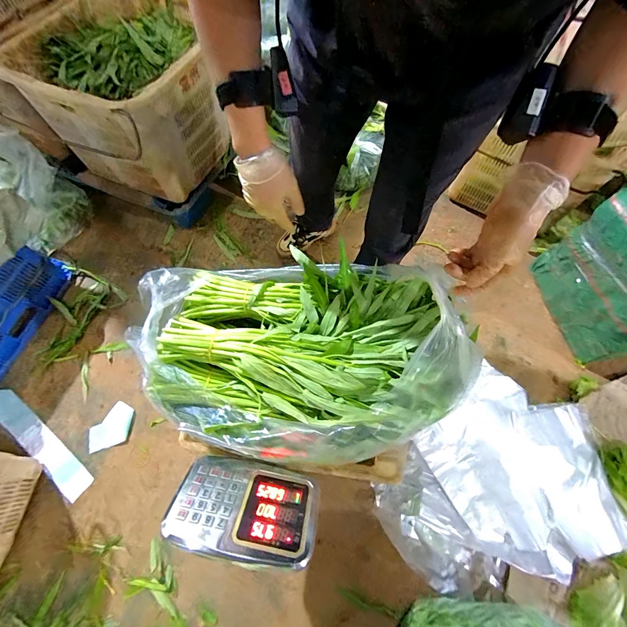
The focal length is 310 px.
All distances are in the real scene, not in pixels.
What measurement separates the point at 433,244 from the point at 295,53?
0.86 m

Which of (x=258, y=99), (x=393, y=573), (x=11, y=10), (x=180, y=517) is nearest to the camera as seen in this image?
(x=258, y=99)

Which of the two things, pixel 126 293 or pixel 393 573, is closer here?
pixel 393 573

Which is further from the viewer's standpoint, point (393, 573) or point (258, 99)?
point (393, 573)

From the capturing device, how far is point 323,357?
52.8 centimetres

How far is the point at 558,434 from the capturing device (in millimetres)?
864

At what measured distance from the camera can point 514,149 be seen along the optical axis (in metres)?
1.00

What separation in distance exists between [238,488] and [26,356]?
3.091 feet

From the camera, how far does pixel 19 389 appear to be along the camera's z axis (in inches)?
38.12

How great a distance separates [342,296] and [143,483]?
794mm

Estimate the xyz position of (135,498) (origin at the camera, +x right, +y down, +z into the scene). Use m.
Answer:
(-0.484, 0.504, 0.853)

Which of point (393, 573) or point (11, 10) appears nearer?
point (393, 573)

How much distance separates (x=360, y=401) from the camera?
51.0 cm

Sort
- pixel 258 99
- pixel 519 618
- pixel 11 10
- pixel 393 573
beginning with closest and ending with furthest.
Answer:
pixel 258 99
pixel 519 618
pixel 393 573
pixel 11 10

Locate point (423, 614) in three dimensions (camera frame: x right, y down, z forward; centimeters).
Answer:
(24.1, 65.7, 67.0)

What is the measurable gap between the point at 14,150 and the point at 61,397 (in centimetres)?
82.9

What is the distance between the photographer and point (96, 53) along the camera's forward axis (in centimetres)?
96.0

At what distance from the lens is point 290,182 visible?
0.46m

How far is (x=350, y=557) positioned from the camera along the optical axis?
2.597ft

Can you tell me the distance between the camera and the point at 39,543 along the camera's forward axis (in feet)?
2.67

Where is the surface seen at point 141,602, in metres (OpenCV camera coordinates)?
(-0.416, 0.700, 0.757)

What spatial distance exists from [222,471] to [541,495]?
82.3cm

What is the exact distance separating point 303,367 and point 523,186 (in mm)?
377
